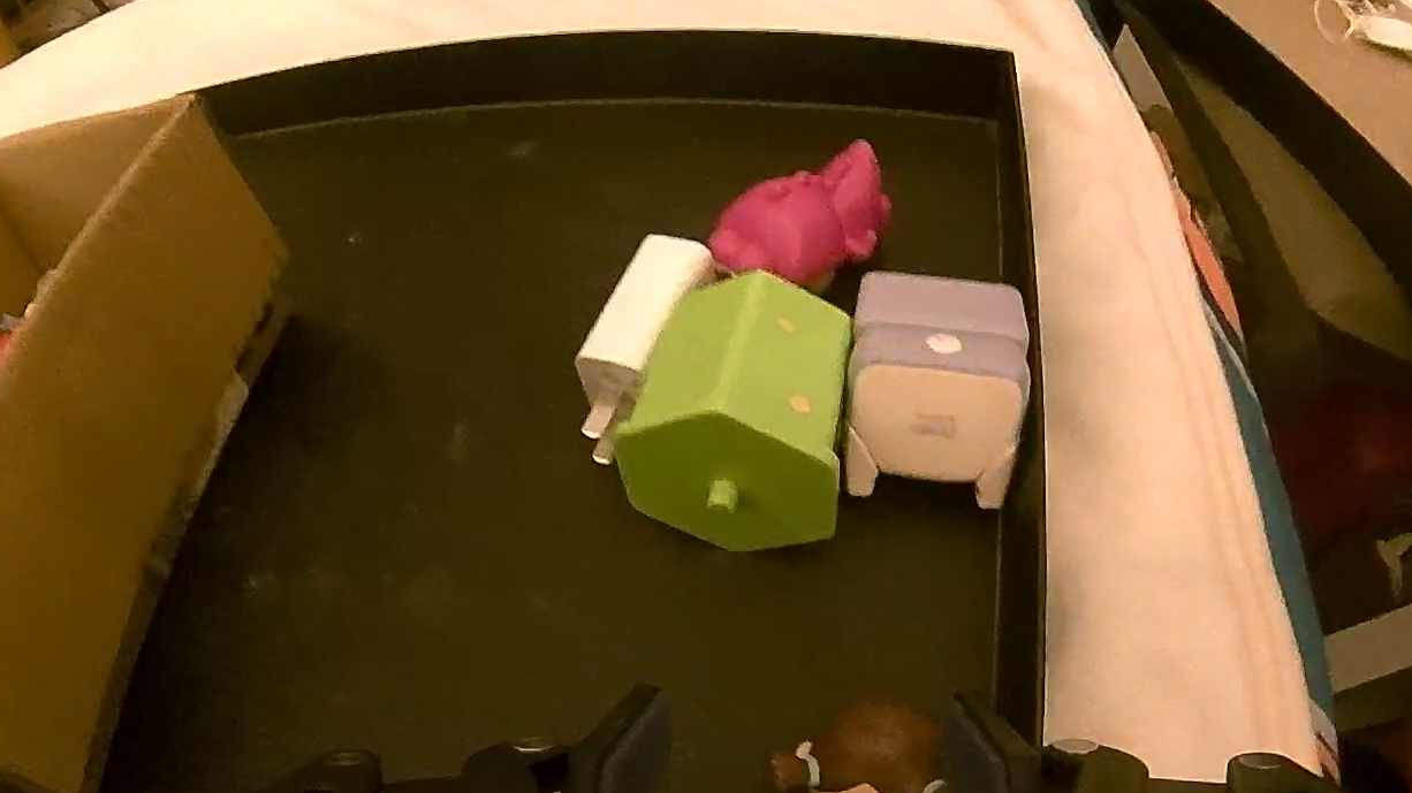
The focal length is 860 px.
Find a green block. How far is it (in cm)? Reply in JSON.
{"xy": [728, 434], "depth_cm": 18.8}
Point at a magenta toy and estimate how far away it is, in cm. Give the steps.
Position in the image: (798, 227)
Edges: (781, 177), (827, 283)
Span in the image = √((827 − 781)² + (283 − 177)²) = 116 px
Actual span ≈ 3.4 cm
Distance = focal length × actual span ÷ span in the image = 860 × 3.4 ÷ 116 = 25.2 cm
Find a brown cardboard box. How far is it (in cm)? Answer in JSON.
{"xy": [76, 455], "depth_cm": 15.9}
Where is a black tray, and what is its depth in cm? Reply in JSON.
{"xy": [415, 569], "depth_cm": 22.4}
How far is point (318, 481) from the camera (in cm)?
23.9
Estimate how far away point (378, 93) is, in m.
0.33
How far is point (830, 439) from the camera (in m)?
0.19
